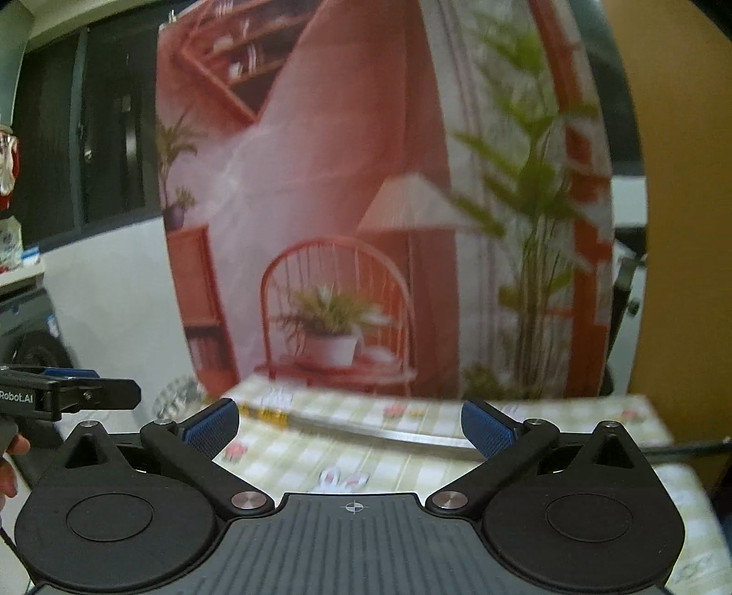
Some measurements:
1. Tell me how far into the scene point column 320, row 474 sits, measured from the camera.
0.489 m
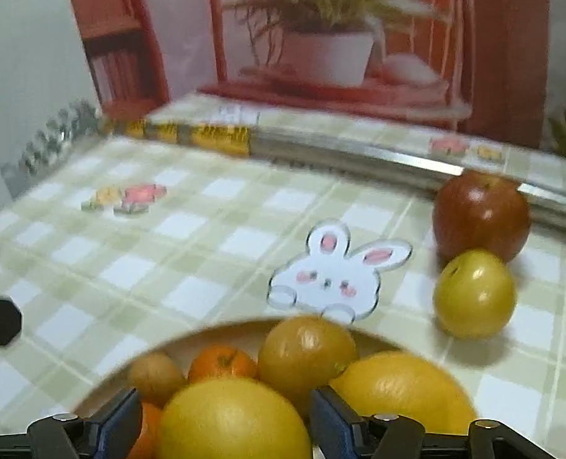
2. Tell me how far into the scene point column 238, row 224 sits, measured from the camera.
0.360 m
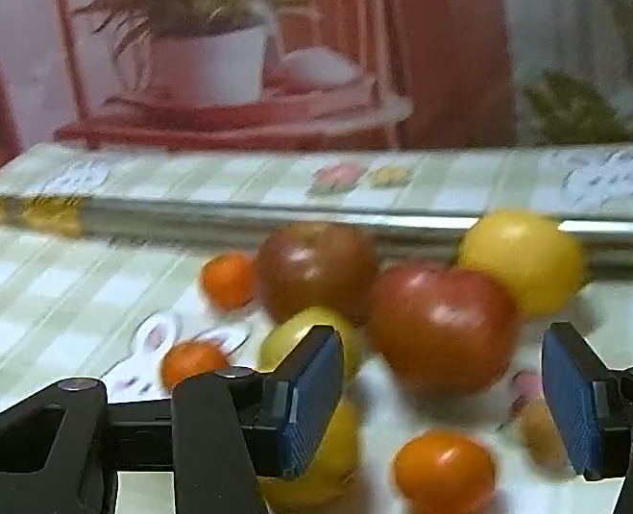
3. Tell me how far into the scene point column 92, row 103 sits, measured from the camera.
0.869 m
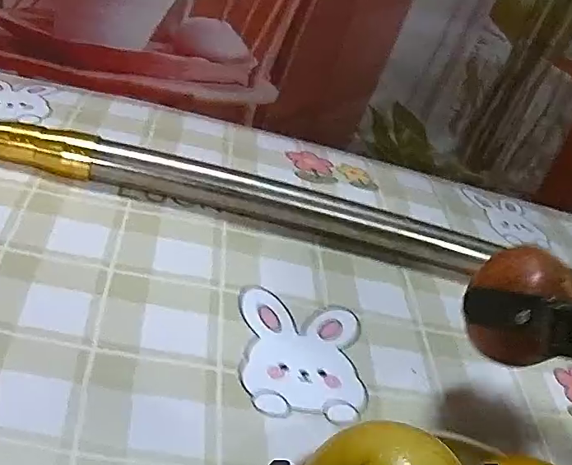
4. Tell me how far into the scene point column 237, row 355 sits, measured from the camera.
0.323 m
